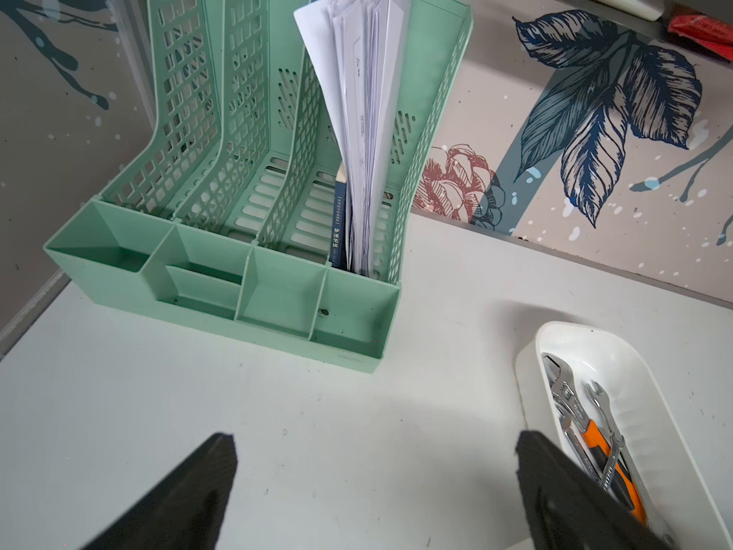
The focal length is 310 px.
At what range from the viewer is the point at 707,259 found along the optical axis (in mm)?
585

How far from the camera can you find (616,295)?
543mm

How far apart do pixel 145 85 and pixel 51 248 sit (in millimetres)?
297

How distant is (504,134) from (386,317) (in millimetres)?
347

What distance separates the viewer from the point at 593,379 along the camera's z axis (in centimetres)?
42.9

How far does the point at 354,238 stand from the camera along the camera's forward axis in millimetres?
318

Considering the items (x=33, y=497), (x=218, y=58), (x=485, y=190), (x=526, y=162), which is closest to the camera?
(x=33, y=497)

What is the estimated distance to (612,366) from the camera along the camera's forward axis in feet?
1.36

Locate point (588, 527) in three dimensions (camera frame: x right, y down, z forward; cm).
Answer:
(4.7, 5.0, 6.4)

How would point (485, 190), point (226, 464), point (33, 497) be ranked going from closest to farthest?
1. point (226, 464)
2. point (33, 497)
3. point (485, 190)

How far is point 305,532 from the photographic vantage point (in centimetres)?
28.5

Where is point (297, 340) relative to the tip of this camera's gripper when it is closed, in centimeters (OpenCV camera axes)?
(-7.8, 1.7, 24.2)

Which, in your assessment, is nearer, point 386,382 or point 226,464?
point 226,464

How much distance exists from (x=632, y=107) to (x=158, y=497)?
0.63 metres

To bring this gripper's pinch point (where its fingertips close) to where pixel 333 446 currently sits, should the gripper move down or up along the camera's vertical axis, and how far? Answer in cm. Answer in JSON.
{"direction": "down", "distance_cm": 11.8}

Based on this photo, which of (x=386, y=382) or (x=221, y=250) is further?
(x=386, y=382)

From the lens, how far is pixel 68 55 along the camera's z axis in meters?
0.36

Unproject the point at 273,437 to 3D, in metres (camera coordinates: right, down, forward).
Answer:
(-0.094, 0.154, 0.320)

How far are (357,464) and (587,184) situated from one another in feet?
1.81

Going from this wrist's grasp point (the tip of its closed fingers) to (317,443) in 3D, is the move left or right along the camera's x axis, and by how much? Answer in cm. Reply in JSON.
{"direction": "left", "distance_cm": 5.4}

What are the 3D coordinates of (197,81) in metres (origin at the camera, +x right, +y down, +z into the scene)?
(-0.233, -0.251, 0.430)

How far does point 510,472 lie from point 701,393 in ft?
1.25

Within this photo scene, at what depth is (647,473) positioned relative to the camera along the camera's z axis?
35.8 cm

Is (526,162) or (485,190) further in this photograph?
(485,190)

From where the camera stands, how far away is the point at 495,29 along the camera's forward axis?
392mm

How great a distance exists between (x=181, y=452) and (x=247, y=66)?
41.3 centimetres

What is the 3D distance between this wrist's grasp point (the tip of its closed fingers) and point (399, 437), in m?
0.28
